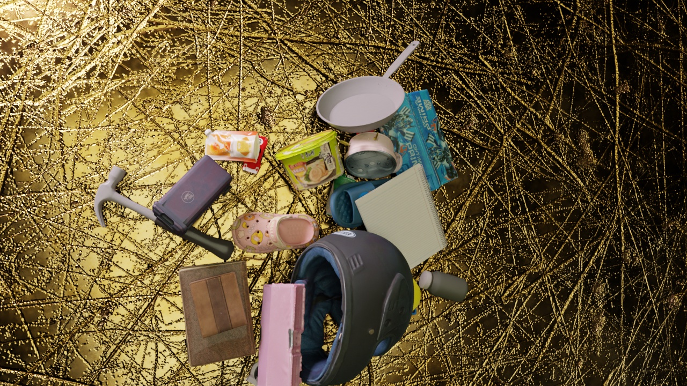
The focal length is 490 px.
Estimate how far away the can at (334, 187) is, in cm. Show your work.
Opposite edges: (352, 178), (326, 214)
True size ~ 10.4 cm
Size in pixels = sqrt((352 - 326)**2 + (214 - 178)**2) = 44 px
Depth = focal length * true size / size in pixels = 490 * 10.4 / 44 = 115.8 cm
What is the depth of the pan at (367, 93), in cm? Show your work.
Opposite edges: (316, 102), (417, 46)
True size ~ 27.2 cm
Size in pixels = sqrt((417 - 316)**2 + (102 - 46)**2) = 115 px
Depth = focal length * true size / size in pixels = 490 * 27.2 / 115 = 115.9 cm
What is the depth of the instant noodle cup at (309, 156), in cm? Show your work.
Opposite edges: (275, 157), (337, 133)
True size ~ 14.7 cm
Size in pixels = sqrt((337 - 275)**2 + (157 - 133)**2) = 66 px
Depth = focal length * true size / size in pixels = 490 * 14.7 / 66 = 109.1 cm
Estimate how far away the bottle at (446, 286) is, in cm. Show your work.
Opposite edges: (419, 278), (467, 292)
True size ~ 12.1 cm
Size in pixels = sqrt((467 - 419)**2 + (292 - 278)**2) = 50 px
Depth = focal length * true size / size in pixels = 490 * 12.1 / 50 = 118.6 cm
